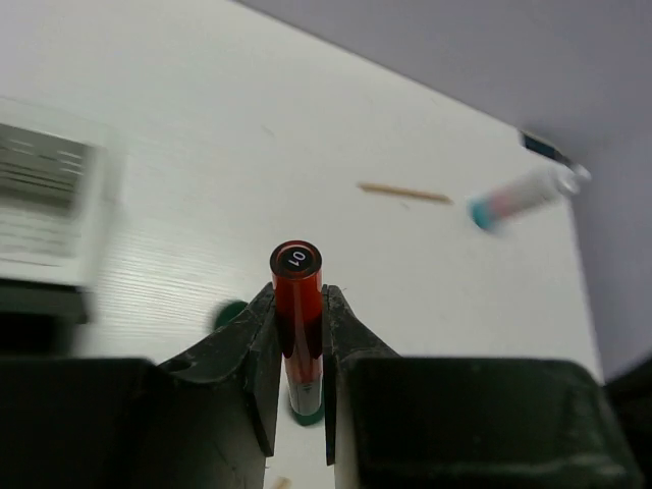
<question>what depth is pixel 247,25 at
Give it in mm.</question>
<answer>493</answer>
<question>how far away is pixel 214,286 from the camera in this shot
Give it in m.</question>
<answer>0.392</answer>
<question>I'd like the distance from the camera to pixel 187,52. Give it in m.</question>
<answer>0.445</answer>
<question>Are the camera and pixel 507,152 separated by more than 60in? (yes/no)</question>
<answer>No</answer>
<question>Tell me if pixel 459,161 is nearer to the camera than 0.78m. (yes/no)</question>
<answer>Yes</answer>
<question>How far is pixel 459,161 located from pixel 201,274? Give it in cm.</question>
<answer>43.5</answer>
